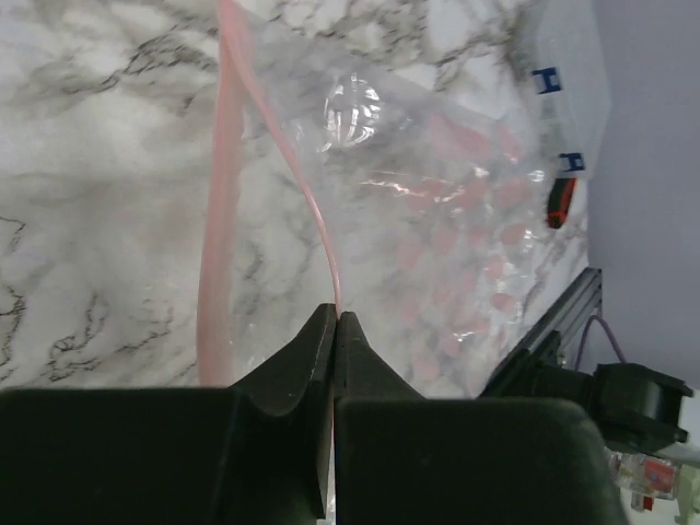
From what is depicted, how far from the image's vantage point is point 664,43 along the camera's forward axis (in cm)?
57.1

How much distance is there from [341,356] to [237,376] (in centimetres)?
13.9

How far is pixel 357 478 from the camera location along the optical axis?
1.18 inches

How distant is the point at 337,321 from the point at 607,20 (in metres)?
0.697

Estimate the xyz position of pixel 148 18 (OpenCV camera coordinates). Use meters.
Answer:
(-0.085, -0.103, 0.175)

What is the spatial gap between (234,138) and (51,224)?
3.48 inches

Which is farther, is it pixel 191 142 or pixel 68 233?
pixel 191 142

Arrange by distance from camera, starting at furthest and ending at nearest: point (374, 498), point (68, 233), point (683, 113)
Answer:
point (683, 113), point (68, 233), point (374, 498)

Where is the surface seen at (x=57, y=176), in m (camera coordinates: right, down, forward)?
(-0.109, -0.034, 0.156)

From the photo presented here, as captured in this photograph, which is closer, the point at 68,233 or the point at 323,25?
the point at 68,233

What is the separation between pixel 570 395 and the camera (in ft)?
1.560

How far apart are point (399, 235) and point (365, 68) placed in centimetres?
11.5

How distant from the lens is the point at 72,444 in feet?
0.103

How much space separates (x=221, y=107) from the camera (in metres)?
0.202

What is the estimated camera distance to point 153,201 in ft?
0.599

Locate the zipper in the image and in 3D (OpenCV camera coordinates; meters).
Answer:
(326,246), at (-0.016, -0.012, 0.253)

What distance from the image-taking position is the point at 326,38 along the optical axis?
247mm

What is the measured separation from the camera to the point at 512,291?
1.560 ft
